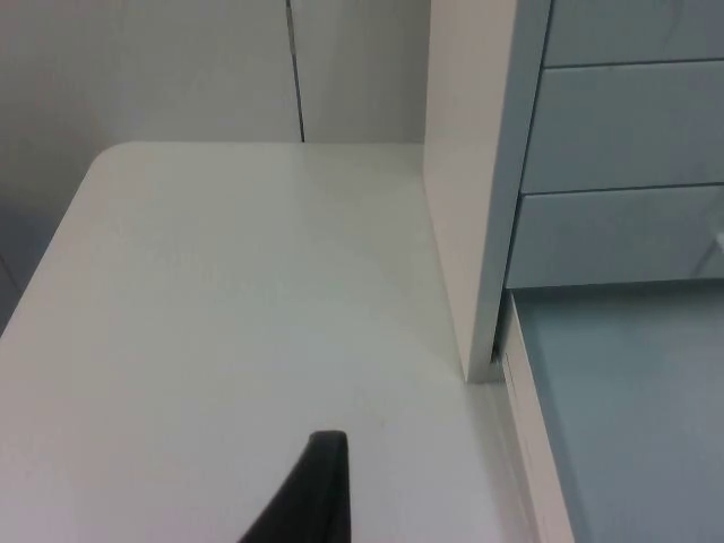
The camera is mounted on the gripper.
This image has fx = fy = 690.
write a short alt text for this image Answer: an empty white surface beside a grey drawer unit with an open drawer.
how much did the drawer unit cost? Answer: can't tell from the photo
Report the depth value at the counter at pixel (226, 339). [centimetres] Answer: 54.5
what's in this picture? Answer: a bare white tabletop against a pale wall, with a grey drawer unit on the right whose bottom drawer looks pulled open, and a dark gripper tip poking in at the bottom.
